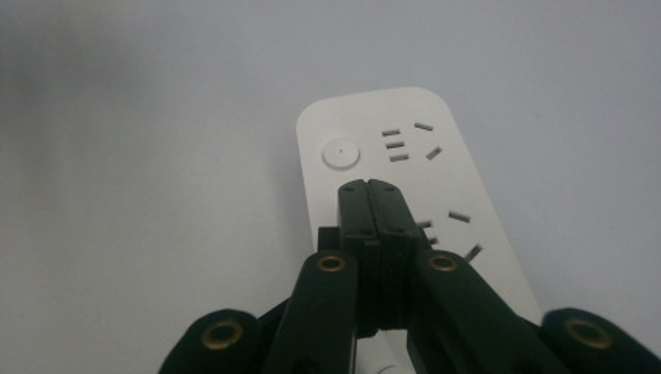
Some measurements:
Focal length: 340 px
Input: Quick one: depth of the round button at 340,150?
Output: About 138 mm.
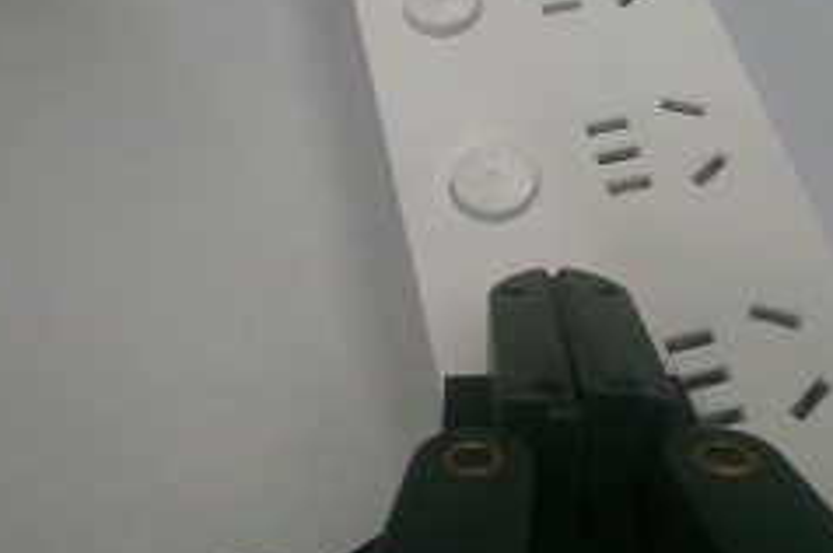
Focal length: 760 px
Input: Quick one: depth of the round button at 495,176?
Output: About 131 mm.
